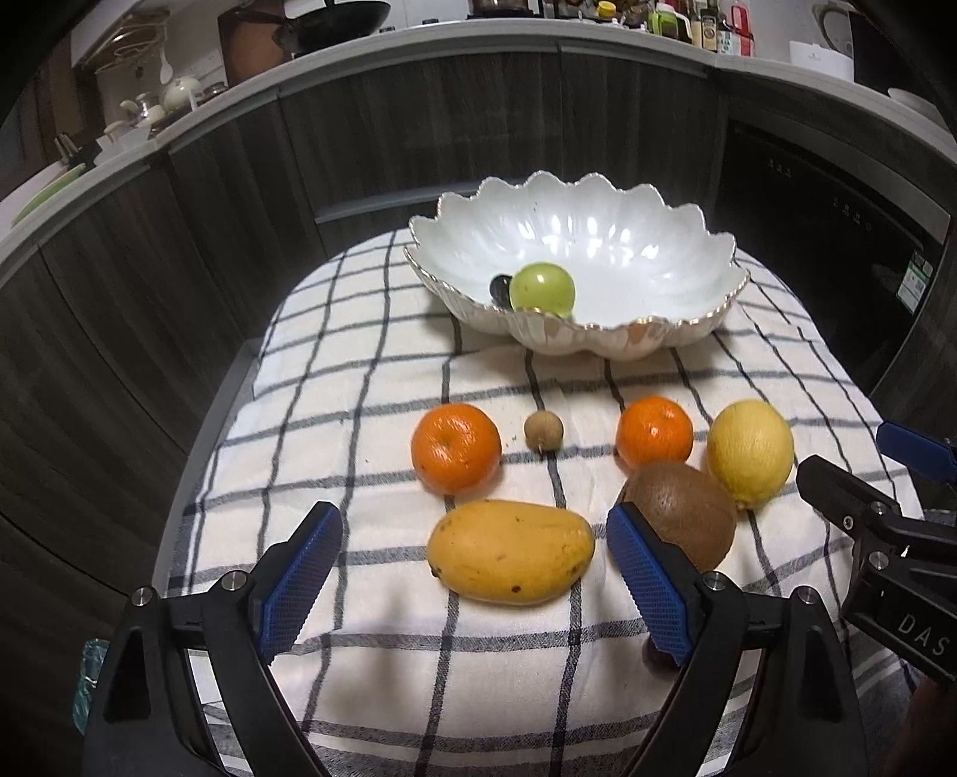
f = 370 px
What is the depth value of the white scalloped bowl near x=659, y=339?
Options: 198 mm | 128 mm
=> 198 mm
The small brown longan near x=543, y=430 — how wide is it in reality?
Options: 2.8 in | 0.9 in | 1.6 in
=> 0.9 in
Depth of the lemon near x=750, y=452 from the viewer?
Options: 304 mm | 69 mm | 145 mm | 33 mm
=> 145 mm
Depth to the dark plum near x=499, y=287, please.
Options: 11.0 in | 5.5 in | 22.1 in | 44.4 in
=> 11.0 in
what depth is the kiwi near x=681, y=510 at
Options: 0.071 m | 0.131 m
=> 0.131 m
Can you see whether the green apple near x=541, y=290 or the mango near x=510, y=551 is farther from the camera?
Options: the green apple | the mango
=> the green apple
